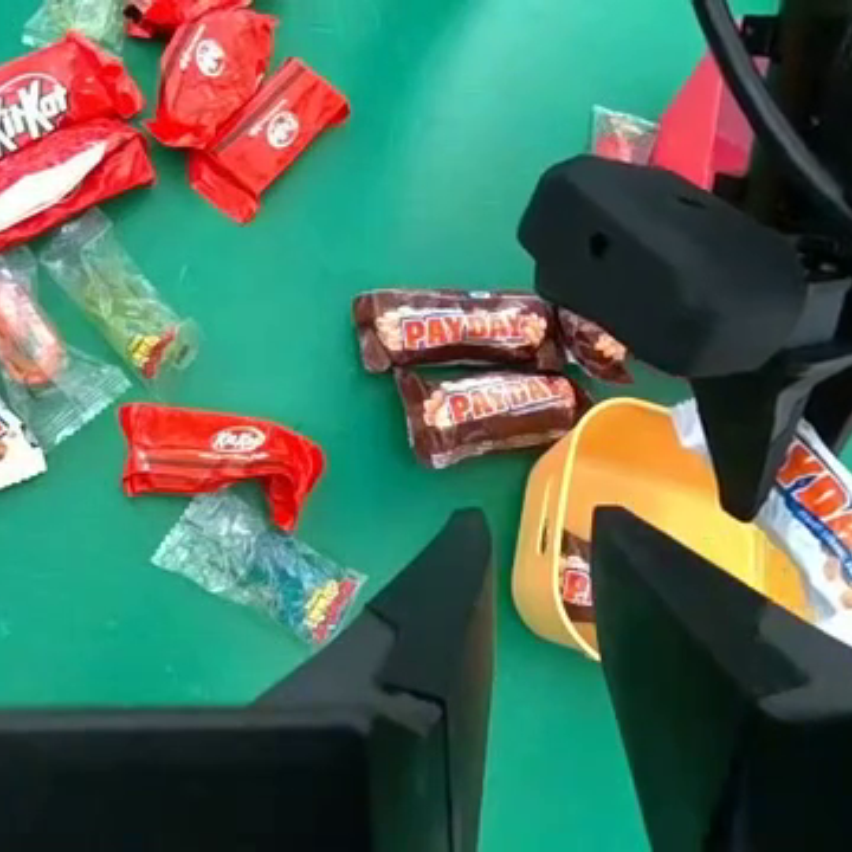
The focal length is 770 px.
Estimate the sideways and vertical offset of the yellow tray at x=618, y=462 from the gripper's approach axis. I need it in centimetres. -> Move 6.5 centimetres to the right and 8.9 centimetres down.
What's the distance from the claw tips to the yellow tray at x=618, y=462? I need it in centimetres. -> About 26.2 centimetres from the yellow tray at x=618, y=462.
